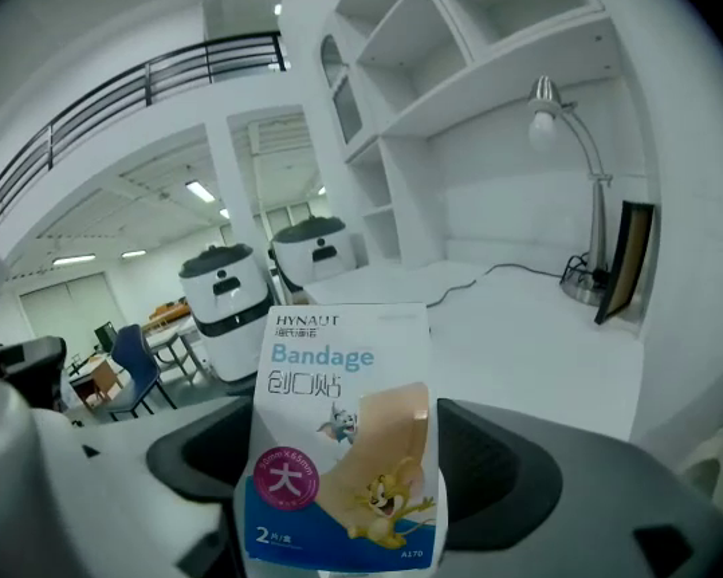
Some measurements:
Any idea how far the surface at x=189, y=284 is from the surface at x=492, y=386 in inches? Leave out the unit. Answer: 54.9
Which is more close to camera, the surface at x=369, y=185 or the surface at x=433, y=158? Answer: surface at x=433, y=158
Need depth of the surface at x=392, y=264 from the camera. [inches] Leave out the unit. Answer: 36.2
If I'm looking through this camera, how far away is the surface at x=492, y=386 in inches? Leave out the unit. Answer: 9.0
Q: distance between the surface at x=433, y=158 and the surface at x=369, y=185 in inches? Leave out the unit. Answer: 12.3
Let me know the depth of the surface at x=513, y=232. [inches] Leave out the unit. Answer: 22.2
